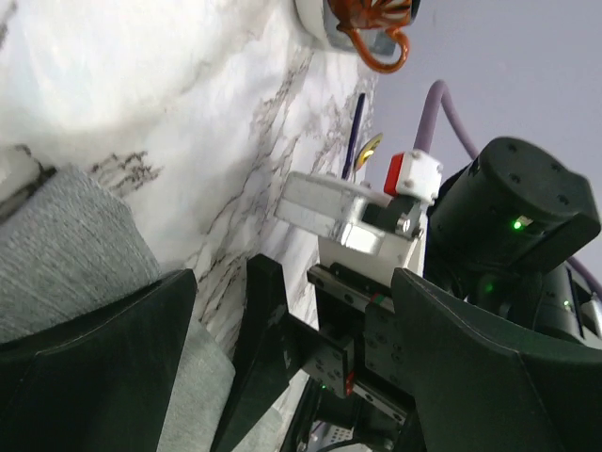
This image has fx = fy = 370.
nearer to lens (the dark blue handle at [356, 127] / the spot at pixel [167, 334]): spot at pixel [167, 334]
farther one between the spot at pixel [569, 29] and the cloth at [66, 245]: spot at pixel [569, 29]
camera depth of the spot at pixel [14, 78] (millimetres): 75
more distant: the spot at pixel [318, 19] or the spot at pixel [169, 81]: spot at pixel [318, 19]
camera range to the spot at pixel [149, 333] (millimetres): 114
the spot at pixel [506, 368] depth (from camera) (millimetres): 66
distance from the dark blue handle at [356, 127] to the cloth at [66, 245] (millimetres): 410
